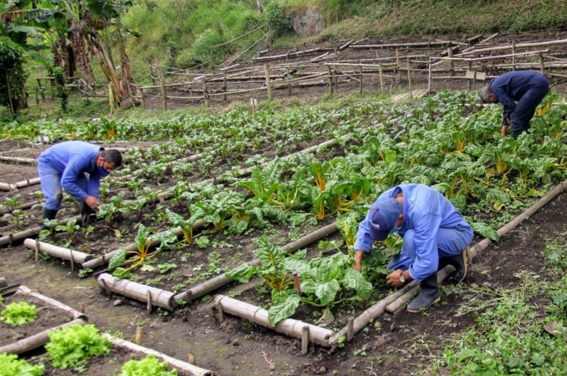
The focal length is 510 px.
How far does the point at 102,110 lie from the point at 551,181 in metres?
17.4

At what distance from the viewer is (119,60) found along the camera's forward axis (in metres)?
30.9

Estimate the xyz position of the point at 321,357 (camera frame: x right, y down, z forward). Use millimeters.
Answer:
(285, 1257, 3756)

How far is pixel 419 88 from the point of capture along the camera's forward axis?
1477 centimetres

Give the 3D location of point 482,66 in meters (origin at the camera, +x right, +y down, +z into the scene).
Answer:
(5.21, -3.17, 13.25)

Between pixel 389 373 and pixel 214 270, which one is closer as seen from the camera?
pixel 389 373

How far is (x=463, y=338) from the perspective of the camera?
12.1ft

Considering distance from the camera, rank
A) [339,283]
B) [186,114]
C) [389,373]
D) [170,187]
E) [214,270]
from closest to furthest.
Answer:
1. [389,373]
2. [339,283]
3. [214,270]
4. [170,187]
5. [186,114]

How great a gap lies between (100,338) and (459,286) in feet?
9.83

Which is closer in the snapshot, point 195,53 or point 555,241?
point 555,241

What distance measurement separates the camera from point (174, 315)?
4.62 metres

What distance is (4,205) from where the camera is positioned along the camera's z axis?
7375mm

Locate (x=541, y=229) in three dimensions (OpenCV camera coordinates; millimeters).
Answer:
(2736, 443, 5371)

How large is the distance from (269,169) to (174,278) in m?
2.26

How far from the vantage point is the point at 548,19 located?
16938 millimetres

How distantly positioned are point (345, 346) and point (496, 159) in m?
4.11

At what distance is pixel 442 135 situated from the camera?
745cm

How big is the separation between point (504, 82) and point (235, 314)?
562 centimetres

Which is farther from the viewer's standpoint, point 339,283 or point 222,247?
point 222,247

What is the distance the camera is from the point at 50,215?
6.67 meters

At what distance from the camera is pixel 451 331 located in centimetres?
385

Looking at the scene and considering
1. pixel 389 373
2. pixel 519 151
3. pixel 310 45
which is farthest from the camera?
pixel 310 45

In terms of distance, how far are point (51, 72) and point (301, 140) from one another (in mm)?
16659
